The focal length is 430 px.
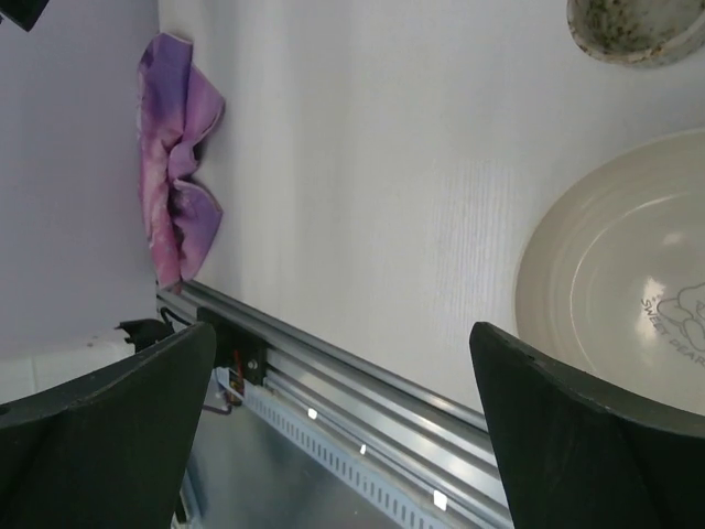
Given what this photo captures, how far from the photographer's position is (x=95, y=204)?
0.773 metres

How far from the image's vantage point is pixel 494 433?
0.127 m

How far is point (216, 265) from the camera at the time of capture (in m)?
0.661

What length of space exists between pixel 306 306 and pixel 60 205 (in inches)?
20.84

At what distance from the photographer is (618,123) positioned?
0.824ft

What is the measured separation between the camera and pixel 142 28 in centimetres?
76.4

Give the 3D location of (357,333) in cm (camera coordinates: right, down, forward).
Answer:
(0.5, 6.7, 44.7)

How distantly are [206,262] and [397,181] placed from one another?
41.5 cm

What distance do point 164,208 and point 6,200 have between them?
25.5 centimetres

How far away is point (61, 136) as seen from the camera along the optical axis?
717 mm

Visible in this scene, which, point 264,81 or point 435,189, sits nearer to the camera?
point 435,189

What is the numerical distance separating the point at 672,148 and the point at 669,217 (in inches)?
1.49

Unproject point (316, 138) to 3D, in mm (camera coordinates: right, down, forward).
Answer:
(-37, -135, 448)

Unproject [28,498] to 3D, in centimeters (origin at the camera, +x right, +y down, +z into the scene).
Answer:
(-4.8, 3.4, 6.3)

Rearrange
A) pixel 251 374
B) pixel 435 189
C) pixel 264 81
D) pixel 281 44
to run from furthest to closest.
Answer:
1. pixel 251 374
2. pixel 264 81
3. pixel 281 44
4. pixel 435 189

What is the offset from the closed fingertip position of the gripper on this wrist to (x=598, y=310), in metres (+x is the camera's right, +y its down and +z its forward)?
(0.160, 0.006, 0.123)

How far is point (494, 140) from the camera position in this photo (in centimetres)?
30.9

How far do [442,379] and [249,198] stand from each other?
34.1 cm

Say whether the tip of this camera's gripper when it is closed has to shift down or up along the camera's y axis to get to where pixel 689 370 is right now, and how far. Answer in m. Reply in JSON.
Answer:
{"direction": "down", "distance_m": 0.038}

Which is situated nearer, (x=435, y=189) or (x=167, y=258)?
(x=435, y=189)

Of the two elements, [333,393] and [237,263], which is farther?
[237,263]

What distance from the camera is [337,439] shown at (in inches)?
19.33

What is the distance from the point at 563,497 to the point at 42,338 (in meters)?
0.901

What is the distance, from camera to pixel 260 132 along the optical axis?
0.526m

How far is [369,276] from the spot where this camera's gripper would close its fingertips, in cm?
27.1

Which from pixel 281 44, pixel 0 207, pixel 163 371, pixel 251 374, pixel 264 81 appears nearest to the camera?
pixel 163 371

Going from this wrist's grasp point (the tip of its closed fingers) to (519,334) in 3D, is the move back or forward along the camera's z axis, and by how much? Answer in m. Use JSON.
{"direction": "forward", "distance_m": 0.146}
